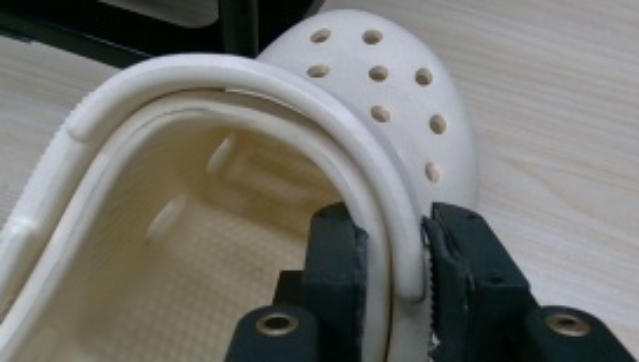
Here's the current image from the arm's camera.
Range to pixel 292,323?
about 7.2cm
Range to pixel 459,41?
about 29.9cm
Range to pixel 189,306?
about 17.0cm
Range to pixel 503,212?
about 22.3cm
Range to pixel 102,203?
about 11.5cm
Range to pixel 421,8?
about 31.5cm
